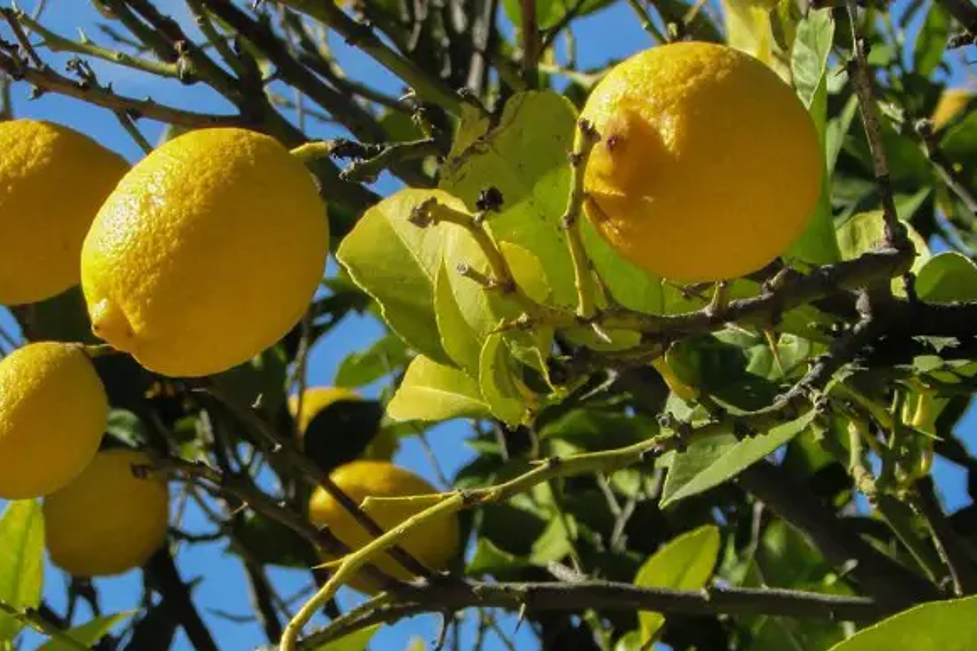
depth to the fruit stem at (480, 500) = 76.1 centimetres
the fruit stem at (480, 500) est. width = 0.5 centimetres
